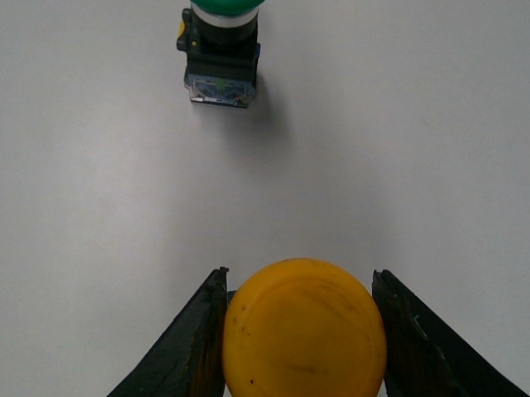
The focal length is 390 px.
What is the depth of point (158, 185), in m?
0.19
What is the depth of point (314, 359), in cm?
8.0
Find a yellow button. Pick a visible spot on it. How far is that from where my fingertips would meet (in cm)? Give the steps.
Where the fingertips would meet: at (289, 283), depth: about 10.0 cm
Yellow button: at (304, 345), depth: about 8.1 cm
Forward = object depth - fingertip depth = 8.1 - 10.0 = -1.9 cm
Right of the fingertips: about 0.2 cm
Down from the fingertips: about 0.9 cm
Straight-line distance = sqrt(forward^2 + right^2 + down^2) = sqrt((-1.9)^2 + 0.2^2 + 0.9^2) = 2.1 cm
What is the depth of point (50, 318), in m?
0.17
